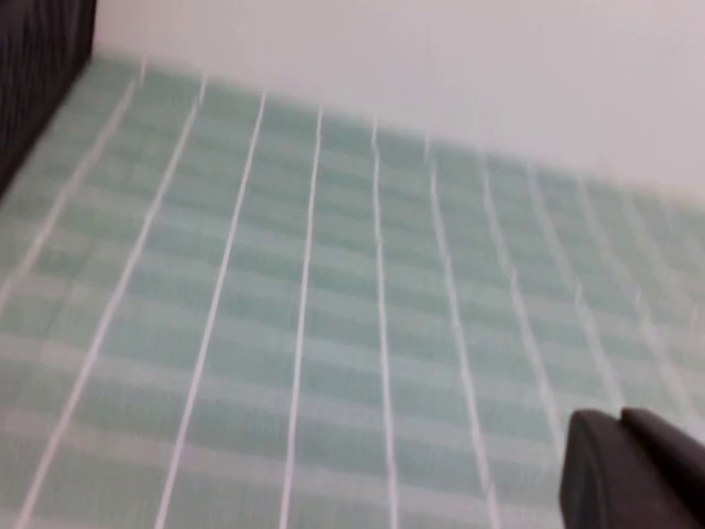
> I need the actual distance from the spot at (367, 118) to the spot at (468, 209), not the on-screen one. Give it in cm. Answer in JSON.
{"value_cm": 12.3}
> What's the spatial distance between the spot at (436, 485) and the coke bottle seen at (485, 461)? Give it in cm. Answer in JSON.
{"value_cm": null}
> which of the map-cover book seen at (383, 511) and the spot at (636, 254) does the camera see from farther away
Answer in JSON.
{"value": null}
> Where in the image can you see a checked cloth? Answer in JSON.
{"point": [332, 277]}
